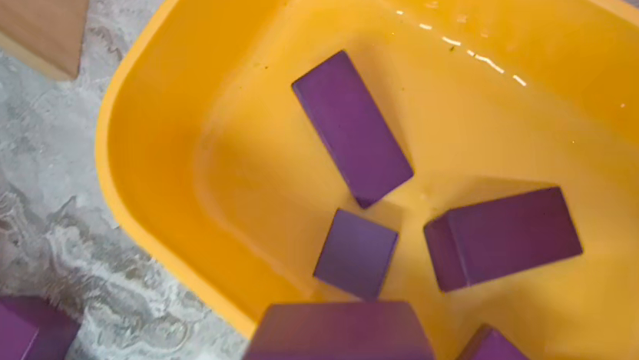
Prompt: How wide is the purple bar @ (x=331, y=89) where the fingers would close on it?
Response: 2.9 cm

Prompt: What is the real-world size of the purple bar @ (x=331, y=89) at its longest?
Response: 6.3 cm

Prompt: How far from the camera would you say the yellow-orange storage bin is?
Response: 24.3 cm

